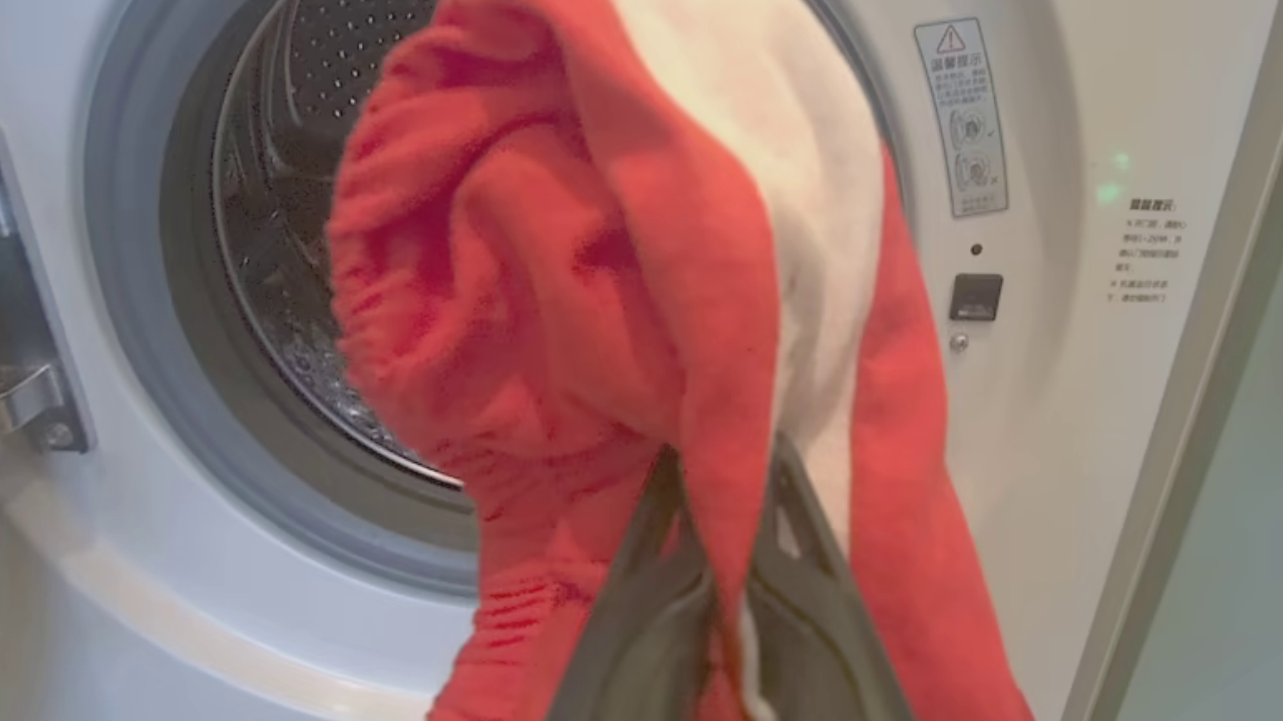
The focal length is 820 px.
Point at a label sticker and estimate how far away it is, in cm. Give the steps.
Location: (951, 44)
Edge pixels: (946, 21), (986, 213)
Size in pixels = sqrt((986 - 946)^2 + (213 - 21)^2) = 196 px
Actual size: about 7.9 cm
Depth = focal length * actual size / size in pixels = 820 * 7.9 / 196 = 33.1 cm
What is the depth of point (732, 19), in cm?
9.5
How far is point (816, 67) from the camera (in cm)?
9.9
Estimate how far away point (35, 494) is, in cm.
34.9
